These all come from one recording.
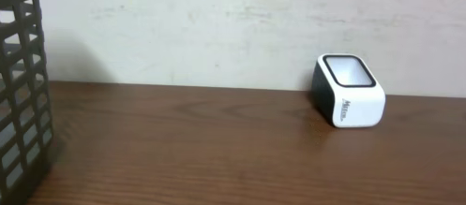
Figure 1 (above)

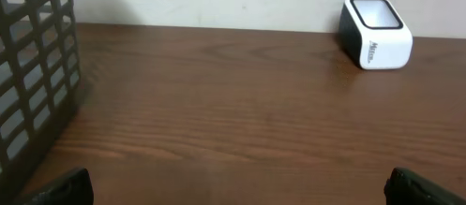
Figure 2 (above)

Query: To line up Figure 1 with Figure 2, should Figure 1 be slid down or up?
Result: up
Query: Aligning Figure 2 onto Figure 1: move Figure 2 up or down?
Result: down
